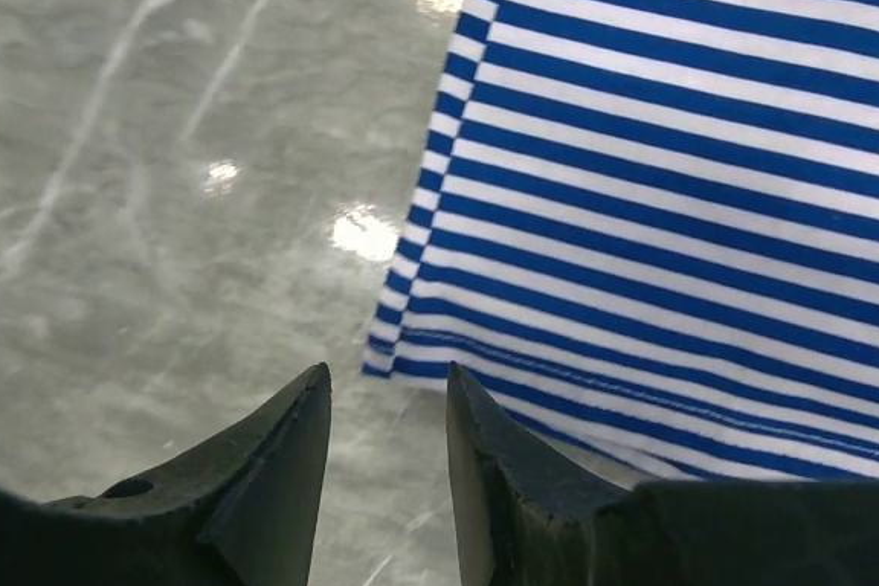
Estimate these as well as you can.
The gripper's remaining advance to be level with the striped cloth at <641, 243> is 3 cm.
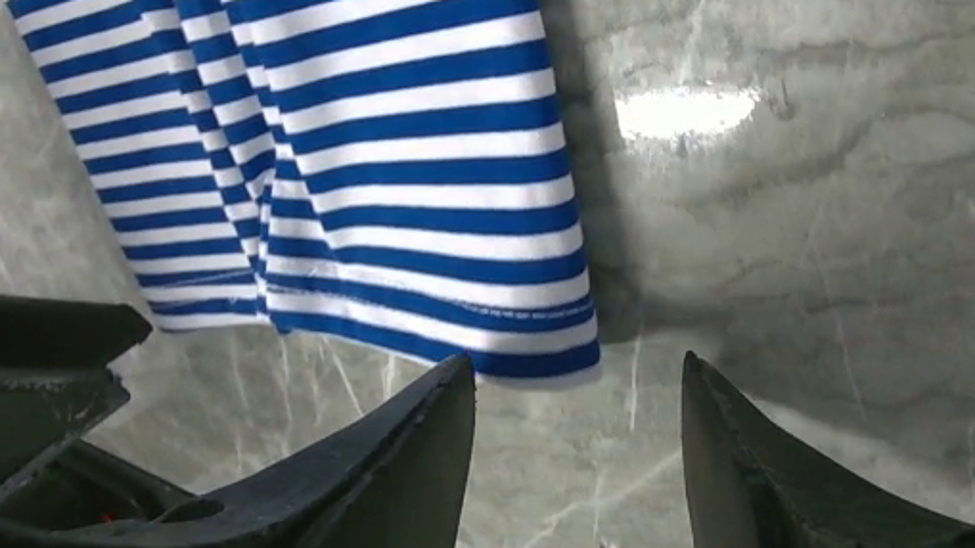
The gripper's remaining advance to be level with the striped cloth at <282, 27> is 6 cm.
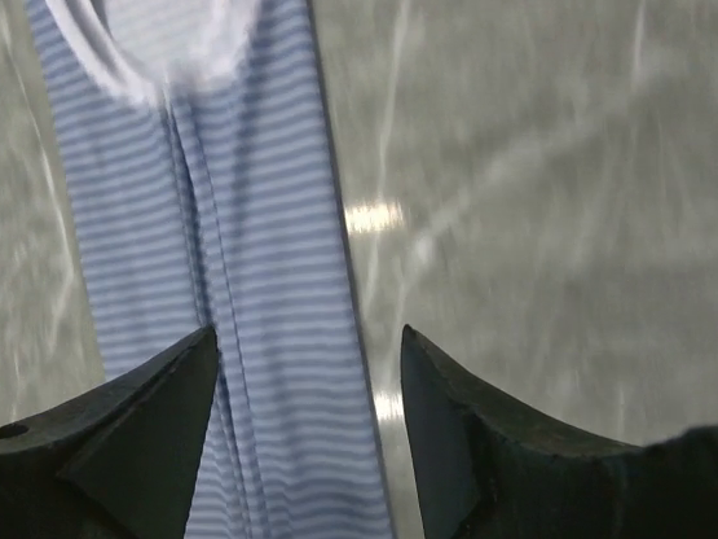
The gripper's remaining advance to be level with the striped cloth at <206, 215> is 16 cm.
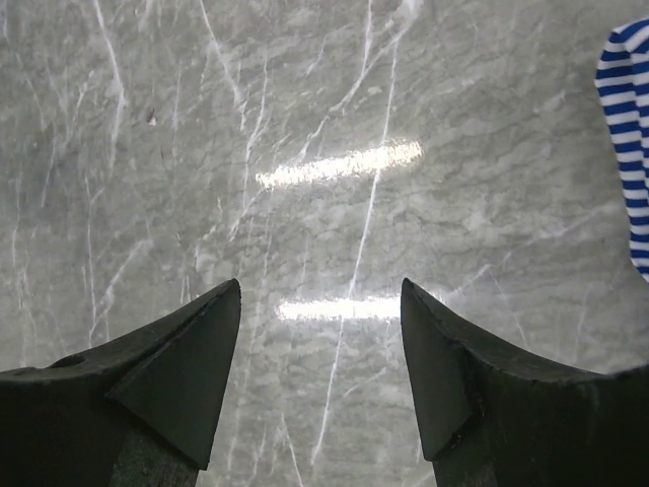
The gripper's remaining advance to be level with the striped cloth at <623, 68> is 10 cm.
